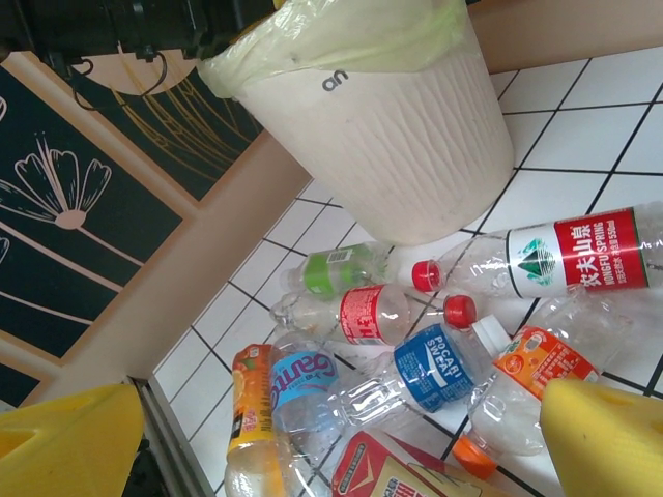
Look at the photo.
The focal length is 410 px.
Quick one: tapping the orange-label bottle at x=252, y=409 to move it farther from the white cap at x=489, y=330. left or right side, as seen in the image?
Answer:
right
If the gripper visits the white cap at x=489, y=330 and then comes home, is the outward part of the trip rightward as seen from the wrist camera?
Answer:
yes
